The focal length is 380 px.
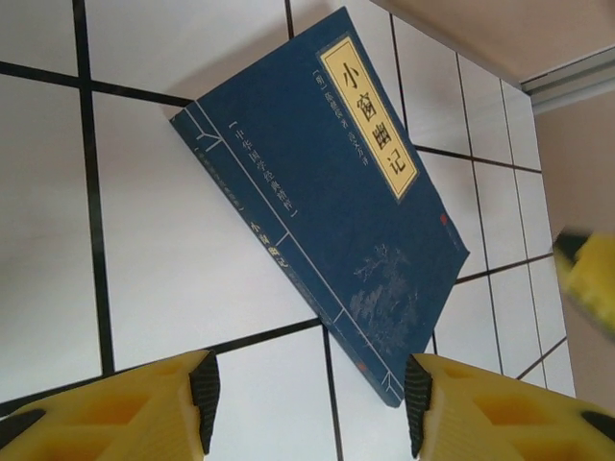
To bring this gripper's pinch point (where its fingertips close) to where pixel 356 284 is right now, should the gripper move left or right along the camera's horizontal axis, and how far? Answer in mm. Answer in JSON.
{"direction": "right", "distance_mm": 24}

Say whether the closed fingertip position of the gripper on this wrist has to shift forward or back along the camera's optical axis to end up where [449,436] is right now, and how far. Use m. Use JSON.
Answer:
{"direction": "back", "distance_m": 0.025}

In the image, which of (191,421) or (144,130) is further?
(144,130)

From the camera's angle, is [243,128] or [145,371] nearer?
[145,371]

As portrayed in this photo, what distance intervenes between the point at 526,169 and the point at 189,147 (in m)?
0.404

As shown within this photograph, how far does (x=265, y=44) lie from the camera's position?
0.187 meters

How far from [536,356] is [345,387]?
0.283m

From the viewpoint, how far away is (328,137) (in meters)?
0.192

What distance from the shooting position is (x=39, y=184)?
118mm

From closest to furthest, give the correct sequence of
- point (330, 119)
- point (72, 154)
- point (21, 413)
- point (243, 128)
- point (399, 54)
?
1. point (21, 413)
2. point (72, 154)
3. point (243, 128)
4. point (330, 119)
5. point (399, 54)

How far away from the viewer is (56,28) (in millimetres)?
126

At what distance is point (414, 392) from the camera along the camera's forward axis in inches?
3.47

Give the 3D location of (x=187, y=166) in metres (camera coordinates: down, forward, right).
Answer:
(-0.026, 0.152, -0.047)

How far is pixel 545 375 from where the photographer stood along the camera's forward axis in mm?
388

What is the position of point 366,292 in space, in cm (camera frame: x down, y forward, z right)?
(3.1, 20.0, 3.2)

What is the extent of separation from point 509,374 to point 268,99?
0.312 m

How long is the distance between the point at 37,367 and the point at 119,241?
4.4 cm

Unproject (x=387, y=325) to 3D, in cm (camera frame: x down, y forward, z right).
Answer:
(5.1, 20.8, 4.5)

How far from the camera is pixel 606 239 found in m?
0.209

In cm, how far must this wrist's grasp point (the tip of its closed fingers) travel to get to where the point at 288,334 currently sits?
8.3

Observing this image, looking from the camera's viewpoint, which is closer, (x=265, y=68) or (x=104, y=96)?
(x=104, y=96)

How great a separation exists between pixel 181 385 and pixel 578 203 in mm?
577

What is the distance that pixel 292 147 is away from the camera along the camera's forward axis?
0.176 metres

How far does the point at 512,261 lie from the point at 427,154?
0.163 meters

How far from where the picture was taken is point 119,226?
0.132 meters

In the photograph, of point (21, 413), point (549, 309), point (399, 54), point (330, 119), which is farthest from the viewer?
point (549, 309)

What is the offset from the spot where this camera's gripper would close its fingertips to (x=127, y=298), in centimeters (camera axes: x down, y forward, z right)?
(-1.1, 3.7, -6.3)
